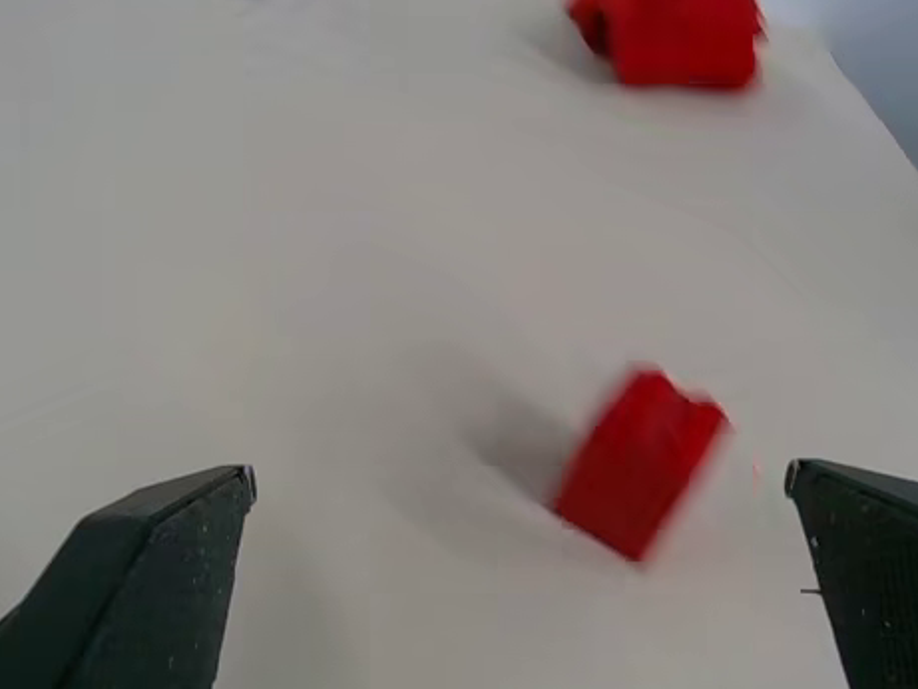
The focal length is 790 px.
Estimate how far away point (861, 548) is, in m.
0.085
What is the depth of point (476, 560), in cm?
19.0
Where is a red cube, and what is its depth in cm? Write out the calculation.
Location: (624, 484)
Opposite edges: (591, 534), (682, 394)
Span in the image = √((682 − 591)² + (534 − 394)²) = 167 px
Physical span ≈ 4.3 cm
Depth = focal length × physical span ÷ span in the image = 790 × 4.3 ÷ 167 = 20.3 cm
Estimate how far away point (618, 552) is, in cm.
20.4
